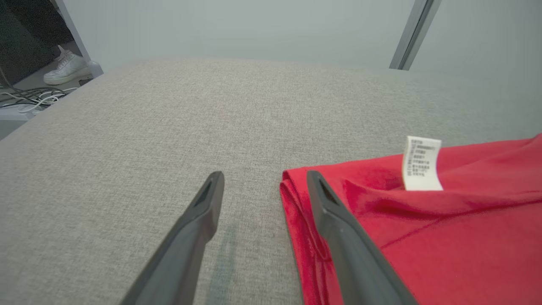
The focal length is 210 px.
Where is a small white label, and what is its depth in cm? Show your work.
Pixel: (420, 178)
Endpoints: (422, 137), (422, 190)
Span in the image = 190 - 137 = 53 px
Actual span ≈ 3.3 cm
Distance = focal length * actual span / span in the image = 210 * 3.3 / 53 = 13.1 cm
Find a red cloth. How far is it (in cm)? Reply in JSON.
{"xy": [462, 228], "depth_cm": 12.7}
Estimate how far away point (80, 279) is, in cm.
11.3
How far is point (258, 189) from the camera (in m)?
0.152
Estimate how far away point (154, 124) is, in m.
0.208
